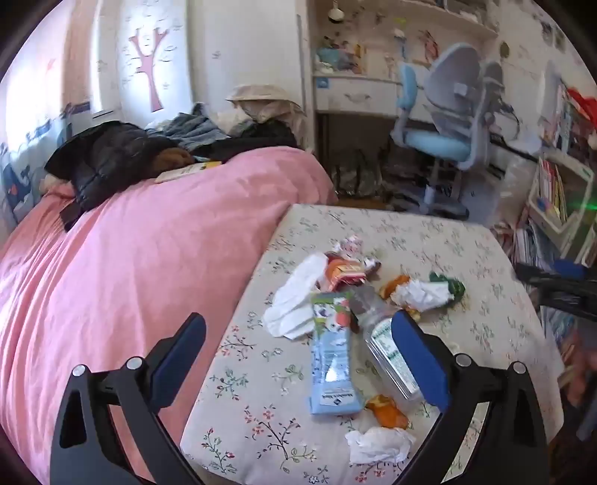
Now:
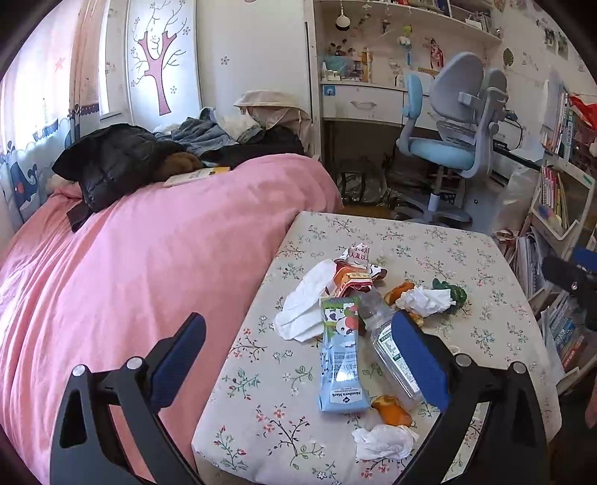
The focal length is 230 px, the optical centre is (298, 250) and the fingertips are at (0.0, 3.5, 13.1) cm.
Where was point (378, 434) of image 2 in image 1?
[373, 437]
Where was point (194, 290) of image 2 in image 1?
[182, 287]
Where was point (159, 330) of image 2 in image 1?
[147, 329]
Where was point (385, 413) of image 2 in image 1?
[380, 414]
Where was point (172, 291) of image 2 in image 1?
[160, 290]
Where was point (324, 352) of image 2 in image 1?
[315, 350]
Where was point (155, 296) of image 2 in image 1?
[142, 295]
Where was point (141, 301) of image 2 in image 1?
[129, 300]
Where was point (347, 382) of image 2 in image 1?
[338, 382]
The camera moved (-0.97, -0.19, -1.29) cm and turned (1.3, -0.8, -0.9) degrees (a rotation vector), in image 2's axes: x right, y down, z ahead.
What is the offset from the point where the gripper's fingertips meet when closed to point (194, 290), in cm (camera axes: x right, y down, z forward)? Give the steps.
In image 1: (182, 287)
Lens distortion: too large to triangulate
Estimated depth ≈ 28.9 cm
Right of the camera ≈ -14.2 cm
Down from the camera ≈ 5.4 cm
From the fingertips = (right, down, depth) − fingertips = (-14.2, 5.4, 28.9) − (0.0, 3.5, 13.1) = (-14.2, 1.9, 15.8) cm
Between the fingers? no
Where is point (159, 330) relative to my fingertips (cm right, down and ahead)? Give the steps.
In image 1: (147, 329)
Lens distortion: too large to triangulate
Estimated depth ≈ 22.9 cm
Right of the camera ≈ -16.8 cm
Down from the camera ≈ 9.6 cm
From the fingertips = (right, down, depth) − fingertips = (-16.8, 9.6, 22.9) − (0.0, 3.5, 13.1) = (-16.8, 6.1, 9.8) cm
Between the fingers? no
